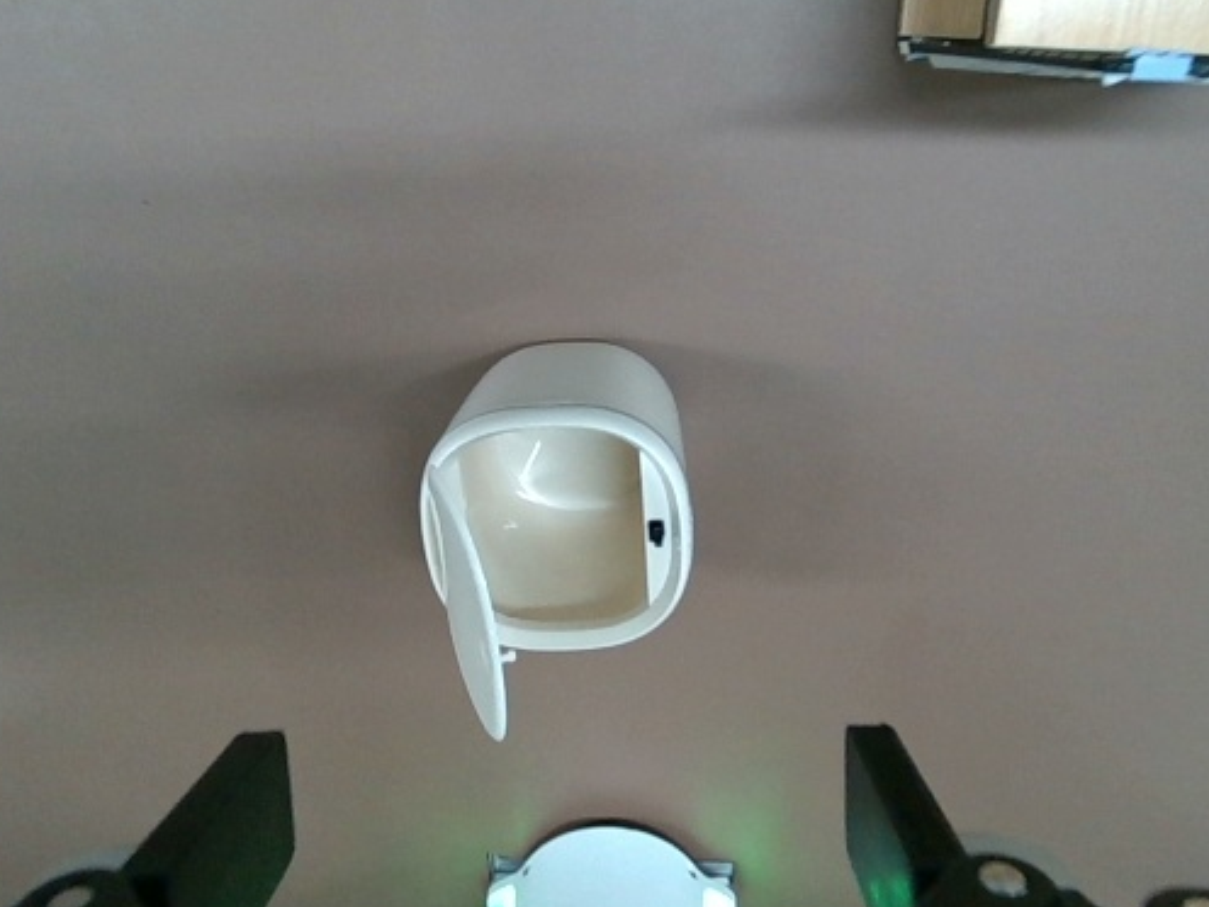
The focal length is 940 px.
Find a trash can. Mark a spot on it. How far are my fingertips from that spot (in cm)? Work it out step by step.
Where the fingertips would meet: at (577, 717), depth ≈ 15.5 cm
Trash can: at (558, 528), depth ≈ 58.8 cm
Forward = object depth − fingertip depth = 58.8 − 15.5 = 43.3 cm
Right of the fingertips ≈ -3.9 cm
Down from the fingertips ≈ 3.0 cm
Straight-line distance = √(forward² + right² + down²) = √(43.3² + (-3.9)² + 3.0²) = 43.6 cm
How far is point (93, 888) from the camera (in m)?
0.10
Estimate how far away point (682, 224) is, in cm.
54.0
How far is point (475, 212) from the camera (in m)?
0.54
